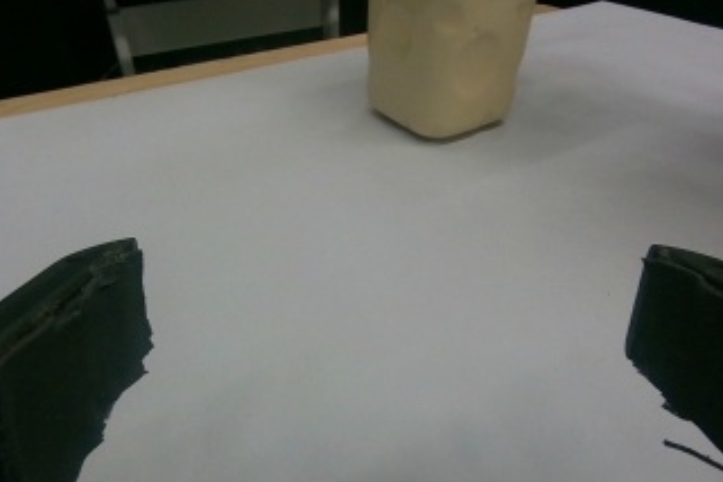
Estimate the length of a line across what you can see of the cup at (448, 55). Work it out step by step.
Real size ≈ 9.8 cm
Endpoints: (369, 55), (523, 55)
Apparent size = 523 − 369 = 154 px
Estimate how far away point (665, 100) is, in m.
0.38
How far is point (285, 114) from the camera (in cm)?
36.0
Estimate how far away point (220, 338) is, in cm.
19.8
